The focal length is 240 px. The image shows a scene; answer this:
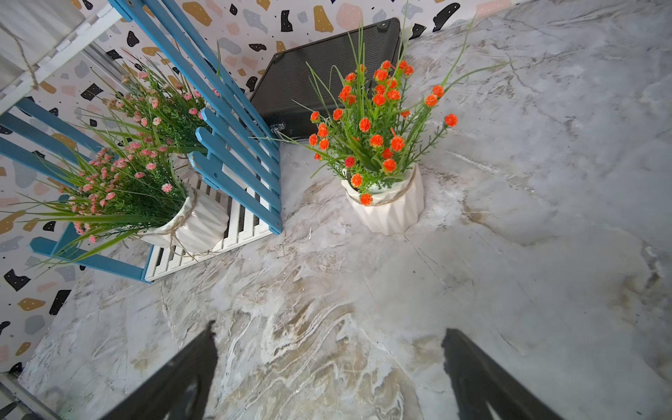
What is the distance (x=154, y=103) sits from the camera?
11.16 inches

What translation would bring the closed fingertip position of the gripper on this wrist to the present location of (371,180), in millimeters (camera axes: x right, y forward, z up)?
(36, 116, 74)

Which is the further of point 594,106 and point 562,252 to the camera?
point 594,106

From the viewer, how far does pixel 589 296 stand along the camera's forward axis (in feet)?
0.67

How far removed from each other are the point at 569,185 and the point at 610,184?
0.03 m

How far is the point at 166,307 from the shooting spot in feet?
1.32

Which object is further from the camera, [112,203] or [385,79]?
[112,203]

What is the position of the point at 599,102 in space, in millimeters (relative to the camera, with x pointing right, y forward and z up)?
(316, 276, 116)

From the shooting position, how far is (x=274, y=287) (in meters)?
0.34

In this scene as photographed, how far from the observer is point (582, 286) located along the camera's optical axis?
20.8 cm

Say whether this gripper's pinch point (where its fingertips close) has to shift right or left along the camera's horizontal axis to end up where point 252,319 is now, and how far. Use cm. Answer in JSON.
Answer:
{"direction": "left", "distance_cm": 10.9}

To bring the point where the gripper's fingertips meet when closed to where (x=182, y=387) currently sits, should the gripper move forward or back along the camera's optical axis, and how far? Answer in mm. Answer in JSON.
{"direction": "back", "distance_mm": 21}

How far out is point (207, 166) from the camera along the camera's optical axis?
0.27 metres

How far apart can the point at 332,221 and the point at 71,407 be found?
51.8cm

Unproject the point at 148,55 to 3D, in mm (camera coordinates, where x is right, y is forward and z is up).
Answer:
(-517, 663, 403)

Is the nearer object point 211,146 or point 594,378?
point 594,378

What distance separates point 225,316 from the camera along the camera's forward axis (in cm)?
34.6

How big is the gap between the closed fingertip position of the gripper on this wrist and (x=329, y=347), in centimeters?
20.0

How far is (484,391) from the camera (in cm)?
7.1

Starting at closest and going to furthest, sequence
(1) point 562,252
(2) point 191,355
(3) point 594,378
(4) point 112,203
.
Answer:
(2) point 191,355 < (3) point 594,378 < (1) point 562,252 < (4) point 112,203

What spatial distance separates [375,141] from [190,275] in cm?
40.2

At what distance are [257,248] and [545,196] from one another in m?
0.38

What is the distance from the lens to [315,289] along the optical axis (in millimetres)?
308

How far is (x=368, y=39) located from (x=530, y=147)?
31.3cm

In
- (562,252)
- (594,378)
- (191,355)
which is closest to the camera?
(191,355)

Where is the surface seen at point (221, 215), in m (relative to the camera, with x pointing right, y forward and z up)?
(-0.186, 0.400, -0.011)

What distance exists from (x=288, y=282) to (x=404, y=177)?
206mm
